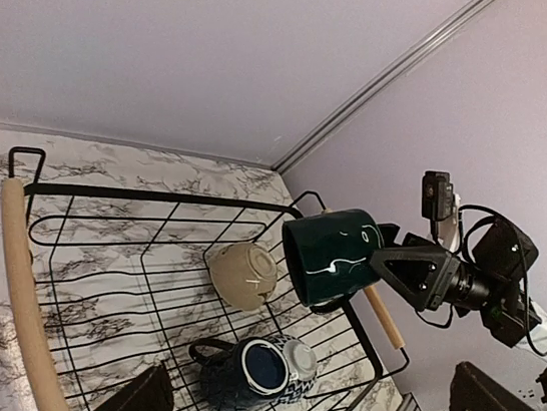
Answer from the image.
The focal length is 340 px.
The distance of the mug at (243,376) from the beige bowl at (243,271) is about 7.0 in.
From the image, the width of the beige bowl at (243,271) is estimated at 4.0 in.
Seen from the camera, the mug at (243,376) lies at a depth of 13.6 in.
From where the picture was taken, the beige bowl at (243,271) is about 19.4 in away.
